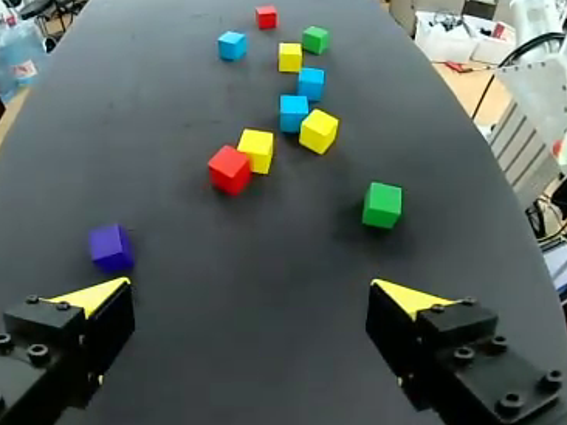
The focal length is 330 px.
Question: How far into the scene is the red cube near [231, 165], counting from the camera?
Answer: about 12.1 in

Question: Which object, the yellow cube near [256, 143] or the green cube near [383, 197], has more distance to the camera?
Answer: the yellow cube

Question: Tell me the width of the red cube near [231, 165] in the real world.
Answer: about 1.6 in

